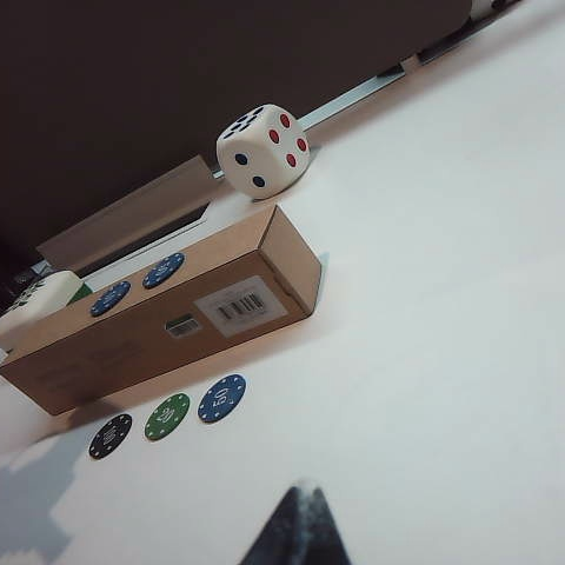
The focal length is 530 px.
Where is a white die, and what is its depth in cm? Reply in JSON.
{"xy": [263, 147], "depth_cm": 60.2}
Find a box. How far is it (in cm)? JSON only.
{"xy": [245, 281], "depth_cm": 38.2}
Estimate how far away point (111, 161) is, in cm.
83.1
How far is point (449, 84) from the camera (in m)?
0.609
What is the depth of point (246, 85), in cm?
74.0
